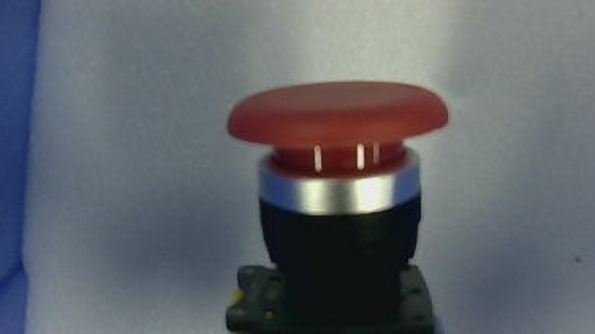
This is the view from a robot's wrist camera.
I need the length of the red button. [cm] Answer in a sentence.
The estimated length of the red button is 3.9cm.

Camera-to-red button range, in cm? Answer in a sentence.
Looking through the camera, the red button is about 13.1cm away.

